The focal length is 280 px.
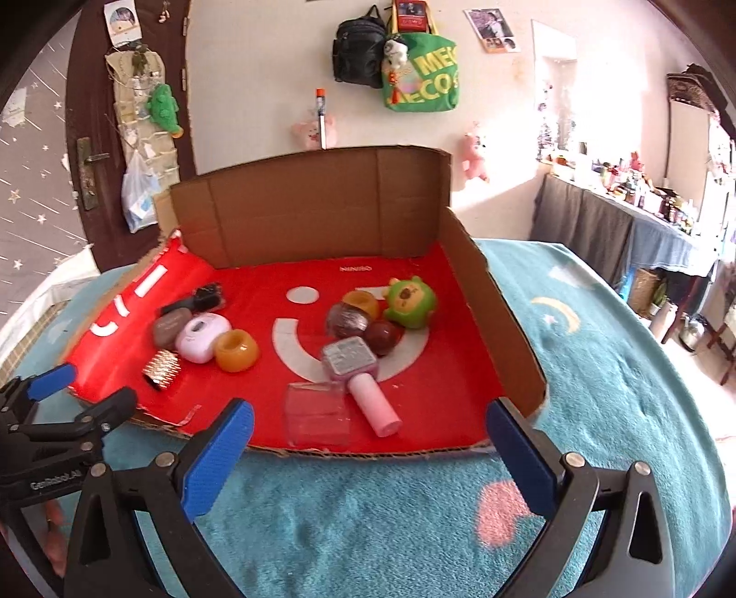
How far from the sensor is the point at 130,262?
0.757m

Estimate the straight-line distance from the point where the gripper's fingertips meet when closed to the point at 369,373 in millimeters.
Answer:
59

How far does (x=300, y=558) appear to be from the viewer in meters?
0.106

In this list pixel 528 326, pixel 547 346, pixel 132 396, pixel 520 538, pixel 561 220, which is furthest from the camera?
pixel 561 220

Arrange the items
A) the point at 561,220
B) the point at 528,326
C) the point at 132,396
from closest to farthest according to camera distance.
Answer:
the point at 132,396 → the point at 528,326 → the point at 561,220

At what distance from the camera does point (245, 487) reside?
138 millimetres

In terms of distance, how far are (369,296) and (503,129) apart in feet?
4.521

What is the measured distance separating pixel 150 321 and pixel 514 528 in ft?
1.196

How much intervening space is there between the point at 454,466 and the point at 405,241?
25.9cm

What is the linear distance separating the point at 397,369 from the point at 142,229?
3.762 feet

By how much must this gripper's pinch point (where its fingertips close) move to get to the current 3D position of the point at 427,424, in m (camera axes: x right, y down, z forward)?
(0.036, 0.030, 0.040)

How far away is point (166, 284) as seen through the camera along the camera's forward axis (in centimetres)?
28.2

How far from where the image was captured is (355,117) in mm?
1036

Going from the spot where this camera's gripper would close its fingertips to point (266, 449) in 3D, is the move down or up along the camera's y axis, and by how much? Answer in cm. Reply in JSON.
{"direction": "down", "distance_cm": 2.6}

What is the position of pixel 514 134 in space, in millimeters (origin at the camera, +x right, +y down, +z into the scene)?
(728, -930, 1047)

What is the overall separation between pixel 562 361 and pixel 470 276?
0.377 ft

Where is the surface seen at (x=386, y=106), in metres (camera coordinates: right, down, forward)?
(0.075, -0.900, 0.937)

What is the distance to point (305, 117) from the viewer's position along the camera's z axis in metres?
1.029

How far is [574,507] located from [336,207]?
33.0 cm

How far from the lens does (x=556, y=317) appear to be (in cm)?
25.3

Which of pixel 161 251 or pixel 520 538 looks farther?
pixel 161 251

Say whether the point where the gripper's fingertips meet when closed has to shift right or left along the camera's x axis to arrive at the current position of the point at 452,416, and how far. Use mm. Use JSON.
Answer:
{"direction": "right", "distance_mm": 54}

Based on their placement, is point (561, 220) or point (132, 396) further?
point (561, 220)

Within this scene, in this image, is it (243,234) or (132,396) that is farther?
(243,234)

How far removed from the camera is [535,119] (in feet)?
3.215

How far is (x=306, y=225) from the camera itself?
322mm

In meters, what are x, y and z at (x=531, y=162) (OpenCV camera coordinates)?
(0.849, -0.825, 1.126)
